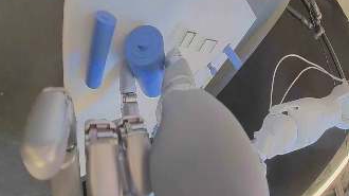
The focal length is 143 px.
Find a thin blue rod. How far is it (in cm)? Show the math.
Position in the image: (99, 48)
Edges: (94, 88), (106, 12)
Size in the image = √((106 - 94)² + (88 - 12)²) = 77 px
Actual size ≈ 4.8 cm
Depth = focal length · actual size / size in the image = 143 · 4.8 / 77 = 8.9 cm
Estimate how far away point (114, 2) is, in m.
0.083
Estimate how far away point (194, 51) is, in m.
0.170
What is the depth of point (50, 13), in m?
0.063
